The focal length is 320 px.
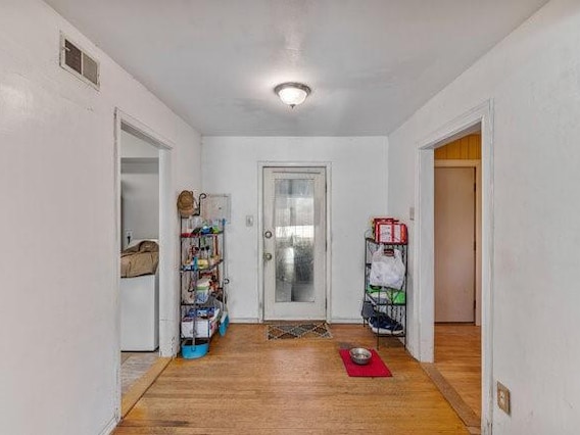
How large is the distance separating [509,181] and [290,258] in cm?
272

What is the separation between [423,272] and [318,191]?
1.61 meters

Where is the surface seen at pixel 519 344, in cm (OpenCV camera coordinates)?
(119, 66, 165)

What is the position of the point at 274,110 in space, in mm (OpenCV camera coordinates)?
(-148, -997, 2977)

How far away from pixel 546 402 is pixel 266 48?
7.53ft

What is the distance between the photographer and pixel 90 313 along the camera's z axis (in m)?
1.81

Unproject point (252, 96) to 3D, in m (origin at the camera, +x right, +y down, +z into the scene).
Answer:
(-0.31, -0.99, 2.61)

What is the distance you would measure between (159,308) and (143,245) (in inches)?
36.7

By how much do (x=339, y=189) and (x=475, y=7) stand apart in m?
2.60

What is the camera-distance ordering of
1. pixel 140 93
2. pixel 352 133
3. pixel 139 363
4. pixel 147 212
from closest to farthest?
pixel 140 93
pixel 139 363
pixel 352 133
pixel 147 212

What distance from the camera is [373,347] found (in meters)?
3.31

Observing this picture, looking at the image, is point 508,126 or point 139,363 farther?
point 139,363

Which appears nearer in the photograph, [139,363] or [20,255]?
[20,255]

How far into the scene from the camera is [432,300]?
9.87 ft

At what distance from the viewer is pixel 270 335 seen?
3604 millimetres

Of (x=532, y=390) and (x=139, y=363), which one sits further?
(x=139, y=363)

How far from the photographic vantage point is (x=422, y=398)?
241cm

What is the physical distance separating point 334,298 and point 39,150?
131 inches

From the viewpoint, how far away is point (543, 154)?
1.48 meters

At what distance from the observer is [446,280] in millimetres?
3935

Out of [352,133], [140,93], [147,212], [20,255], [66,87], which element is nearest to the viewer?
[20,255]

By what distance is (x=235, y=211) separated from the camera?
3.98 m

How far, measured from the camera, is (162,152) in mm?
3039
